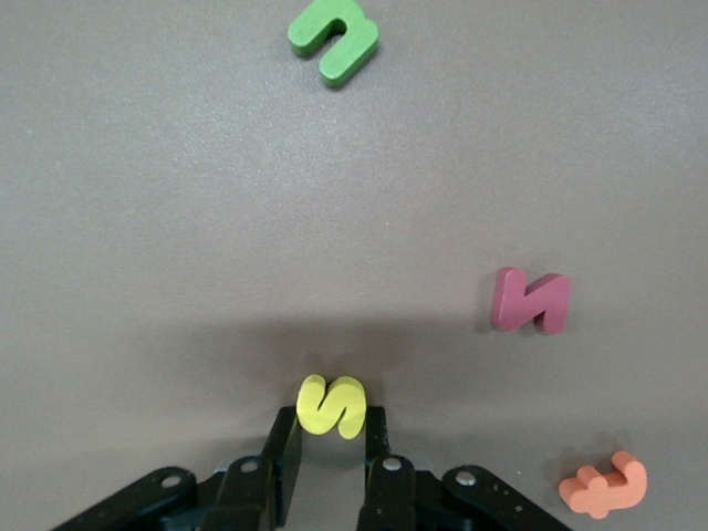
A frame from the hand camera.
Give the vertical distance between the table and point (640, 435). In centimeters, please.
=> It's 0.0 cm up.
